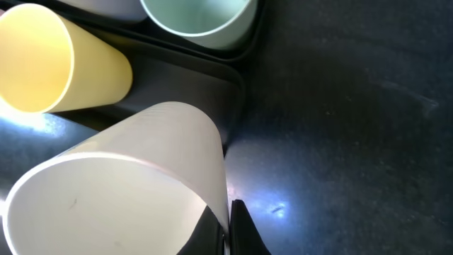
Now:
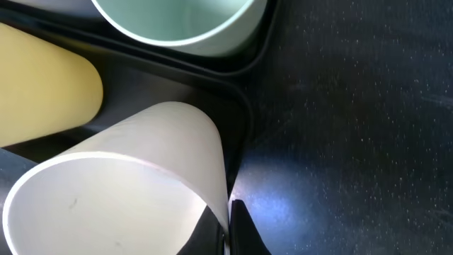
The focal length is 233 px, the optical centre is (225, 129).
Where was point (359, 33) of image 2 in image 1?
[325, 34]
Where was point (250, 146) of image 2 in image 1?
[244, 119]
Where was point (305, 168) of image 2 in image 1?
[286, 136]
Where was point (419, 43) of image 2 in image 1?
[368, 42]
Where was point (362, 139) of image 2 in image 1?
[328, 113]
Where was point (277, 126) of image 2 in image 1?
[265, 103]
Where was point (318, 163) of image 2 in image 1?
[296, 131]
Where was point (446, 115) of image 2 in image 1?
[388, 94]
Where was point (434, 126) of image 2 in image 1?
[380, 103]
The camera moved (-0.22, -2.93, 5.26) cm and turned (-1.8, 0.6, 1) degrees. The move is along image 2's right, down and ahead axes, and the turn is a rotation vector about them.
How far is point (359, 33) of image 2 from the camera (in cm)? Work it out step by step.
Same point in image 1: (325, 34)
Lens distortion: small
With the camera's turn undone = (325, 34) rotated by (1.8, -0.6, -1) degrees = (322, 24)
Disparity in x = 322 - 359 = -37 px
Pixels from centre = 322 - 225 = 97 px
Depth = (focal length * move right - pixels from centre * move ahead) / disparity = (233 * (-0.22) - 97 * 5.26) / (-37) = (-51.26 - 510.22) / (-37) = -561.48 / (-37) = 15.2 cm
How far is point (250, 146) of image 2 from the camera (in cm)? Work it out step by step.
Same point in image 1: (244, 119)
Lens distortion: small
With the camera's turn undone = (244, 119) rotated by (1.8, -0.6, -1) degrees = (241, 111)
Disparity in y = 111 - 146 = -35 px
Pixels from centre = 111 - 129 = -18 px
Depth = (focal length * move down - pixels from centre * move ahead) / disparity = (233 * (-2.93) - (-18) * 5.26) / (-35) = (-682.69 - (-94.68)) / (-35) = -588.01 / (-35) = 16.8 cm
